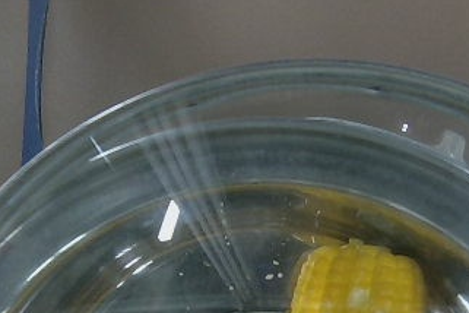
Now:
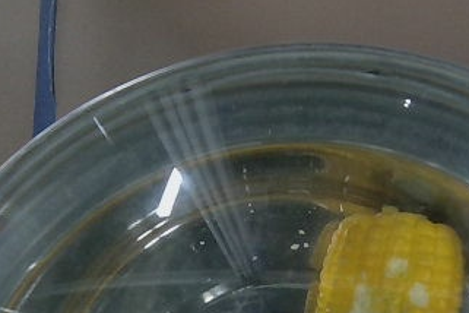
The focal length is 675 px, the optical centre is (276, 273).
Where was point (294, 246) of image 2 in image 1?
[268, 276]
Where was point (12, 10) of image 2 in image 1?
[0, 51]
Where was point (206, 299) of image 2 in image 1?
out of view
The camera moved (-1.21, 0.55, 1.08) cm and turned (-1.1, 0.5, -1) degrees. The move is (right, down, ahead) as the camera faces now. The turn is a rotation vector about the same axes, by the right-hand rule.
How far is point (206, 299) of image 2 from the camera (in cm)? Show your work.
In image 1: out of view, so can't triangulate
Depth by eye ≈ 27.9 cm
